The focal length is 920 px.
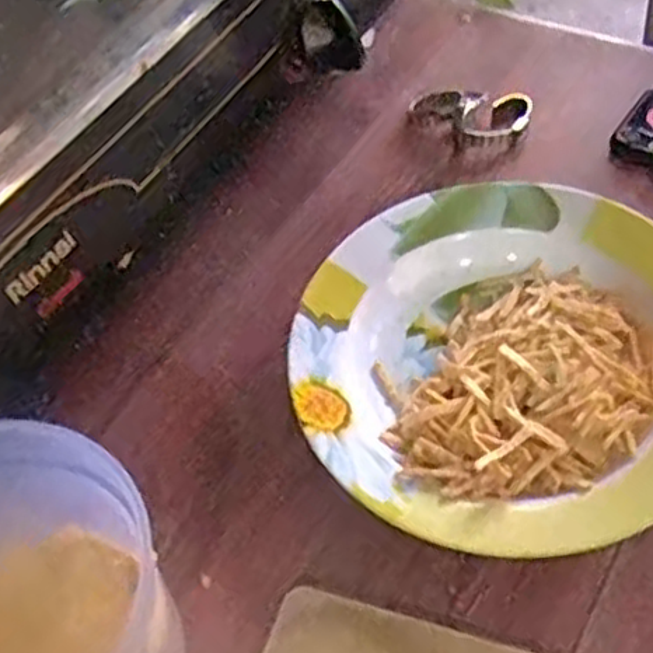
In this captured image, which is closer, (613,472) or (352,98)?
(613,472)

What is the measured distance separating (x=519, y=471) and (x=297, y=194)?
22.2 cm

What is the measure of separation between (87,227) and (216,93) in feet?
0.366

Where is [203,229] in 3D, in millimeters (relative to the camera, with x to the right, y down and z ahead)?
(-66, -53, 503)

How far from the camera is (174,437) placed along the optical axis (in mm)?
465

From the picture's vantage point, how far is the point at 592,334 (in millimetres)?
471

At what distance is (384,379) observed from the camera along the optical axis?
1.608 ft

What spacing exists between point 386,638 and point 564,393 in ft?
0.465

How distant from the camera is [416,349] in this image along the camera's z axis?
1.659 feet

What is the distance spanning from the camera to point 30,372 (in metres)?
0.427

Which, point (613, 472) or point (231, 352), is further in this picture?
point (231, 352)

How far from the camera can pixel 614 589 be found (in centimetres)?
40.7

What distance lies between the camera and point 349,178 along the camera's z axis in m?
0.581

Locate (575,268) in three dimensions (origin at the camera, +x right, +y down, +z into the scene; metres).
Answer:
(0.142, -0.033, 0.516)

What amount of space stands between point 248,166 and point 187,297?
9.1 centimetres

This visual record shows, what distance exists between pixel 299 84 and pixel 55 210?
184 millimetres

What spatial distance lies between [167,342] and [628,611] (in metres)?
0.252

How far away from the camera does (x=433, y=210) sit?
0.535m

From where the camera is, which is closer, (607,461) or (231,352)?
(607,461)

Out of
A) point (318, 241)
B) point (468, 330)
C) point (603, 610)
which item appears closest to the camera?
point (603, 610)

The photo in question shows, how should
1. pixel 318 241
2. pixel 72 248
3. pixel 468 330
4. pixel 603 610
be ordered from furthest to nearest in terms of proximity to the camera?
pixel 318 241 > pixel 468 330 > pixel 72 248 > pixel 603 610

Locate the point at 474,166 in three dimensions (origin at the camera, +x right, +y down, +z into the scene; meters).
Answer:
(0.098, -0.107, 0.603)

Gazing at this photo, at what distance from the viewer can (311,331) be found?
490mm
